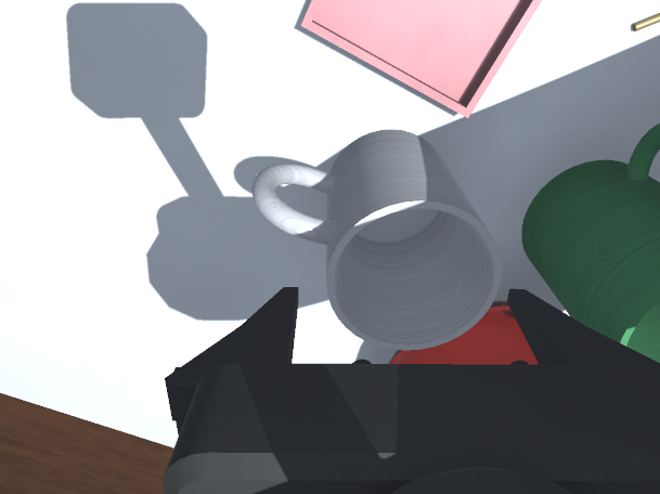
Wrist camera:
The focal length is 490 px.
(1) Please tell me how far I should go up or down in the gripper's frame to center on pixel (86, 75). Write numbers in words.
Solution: Two inches up
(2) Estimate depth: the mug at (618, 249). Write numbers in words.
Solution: Eight inches
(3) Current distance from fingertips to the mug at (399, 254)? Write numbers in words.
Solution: Five inches
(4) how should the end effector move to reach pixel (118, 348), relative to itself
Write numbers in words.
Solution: Seven inches to the left; five inches down; five inches forward
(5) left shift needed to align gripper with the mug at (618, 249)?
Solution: No
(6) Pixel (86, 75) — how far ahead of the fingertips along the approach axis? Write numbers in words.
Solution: Five inches
